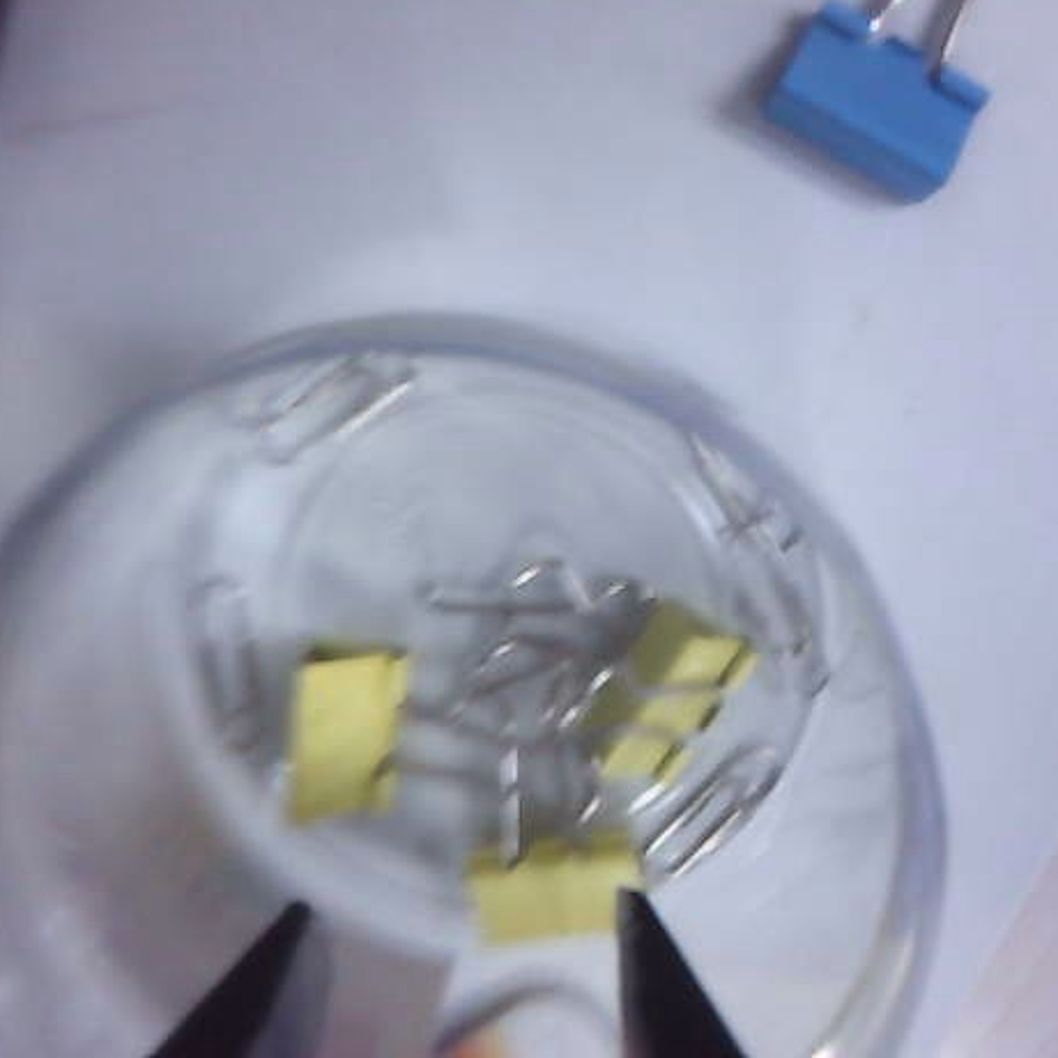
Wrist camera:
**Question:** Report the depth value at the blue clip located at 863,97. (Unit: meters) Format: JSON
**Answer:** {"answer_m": 0.132}

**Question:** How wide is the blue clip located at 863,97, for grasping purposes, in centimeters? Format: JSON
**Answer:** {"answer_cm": 2.4}

